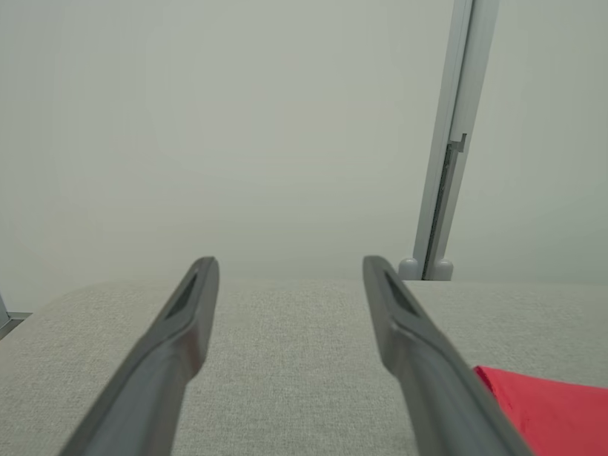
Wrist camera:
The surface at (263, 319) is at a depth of 371 mm.
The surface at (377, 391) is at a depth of 279 mm.
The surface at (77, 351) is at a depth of 328 mm.
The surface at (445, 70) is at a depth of 652 mm.
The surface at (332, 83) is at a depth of 661 mm.
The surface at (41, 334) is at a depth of 362 mm.
